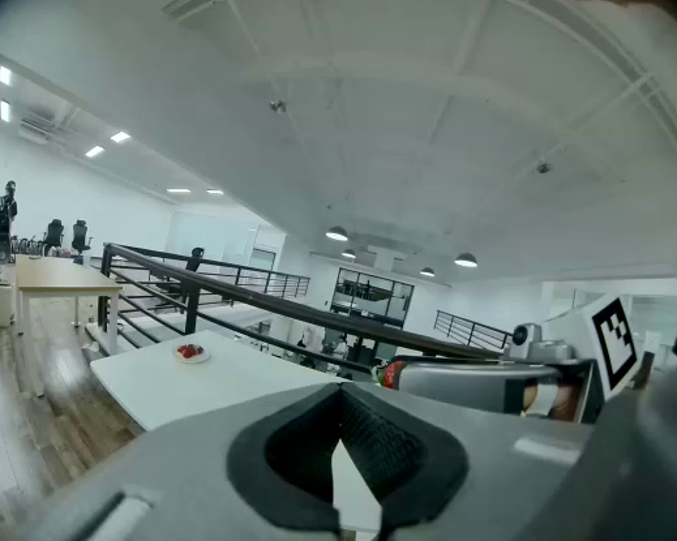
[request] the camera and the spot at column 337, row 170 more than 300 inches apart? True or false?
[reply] False
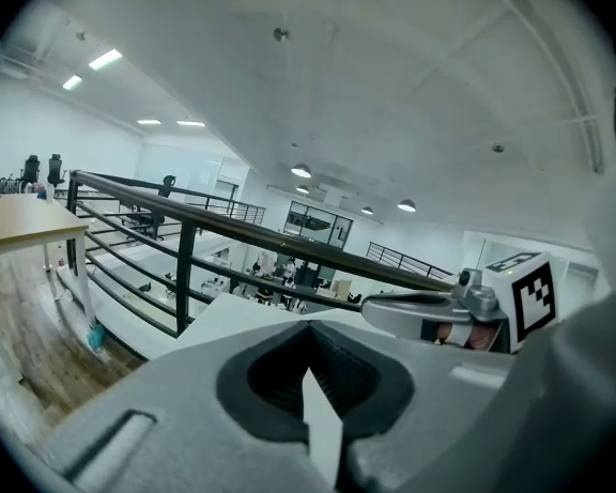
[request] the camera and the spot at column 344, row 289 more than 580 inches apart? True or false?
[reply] False
